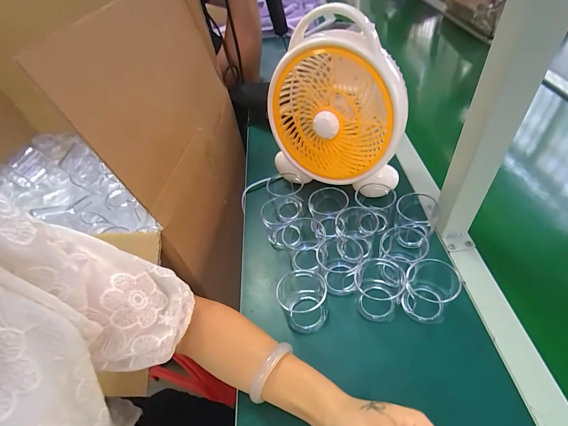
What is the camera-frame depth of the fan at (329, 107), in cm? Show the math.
Edge pixels: (335, 1), (335, 185)
True size across the line of sight ≈ 28.5 cm
Apparent size = 185 − 1 = 184 px
Focal length ≈ 300 px
Depth = focal length × true size ÷ apparent size = 300 × 28.5 ÷ 184 = 46.5 cm
